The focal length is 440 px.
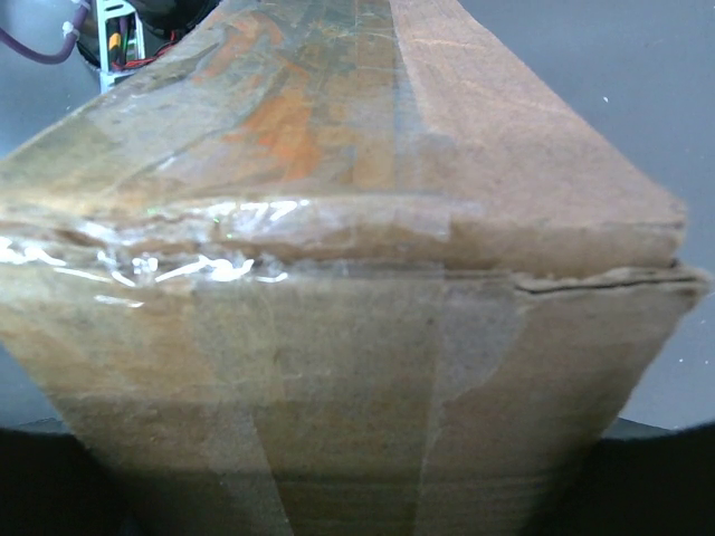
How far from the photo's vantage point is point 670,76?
1.084 ft

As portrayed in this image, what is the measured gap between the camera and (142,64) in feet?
1.268

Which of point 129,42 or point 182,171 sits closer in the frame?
point 182,171

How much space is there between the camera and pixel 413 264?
0.173ft

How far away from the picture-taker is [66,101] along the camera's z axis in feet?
1.306

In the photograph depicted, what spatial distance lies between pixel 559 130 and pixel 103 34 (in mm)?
466

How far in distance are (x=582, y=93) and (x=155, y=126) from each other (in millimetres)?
362

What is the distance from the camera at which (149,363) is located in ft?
0.188

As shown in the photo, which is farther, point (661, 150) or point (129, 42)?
point (129, 42)

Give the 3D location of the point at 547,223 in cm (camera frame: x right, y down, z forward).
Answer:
(2.3, -0.6, 5.2)

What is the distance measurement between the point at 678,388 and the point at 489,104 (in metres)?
0.331

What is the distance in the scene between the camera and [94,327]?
2.16 inches

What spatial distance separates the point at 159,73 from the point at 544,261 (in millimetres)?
74

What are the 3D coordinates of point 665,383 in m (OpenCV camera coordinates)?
(0.220, 0.080, 0.309)

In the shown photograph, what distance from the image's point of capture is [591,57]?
0.340 m

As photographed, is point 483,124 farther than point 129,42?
No

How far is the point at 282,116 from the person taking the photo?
0.066m
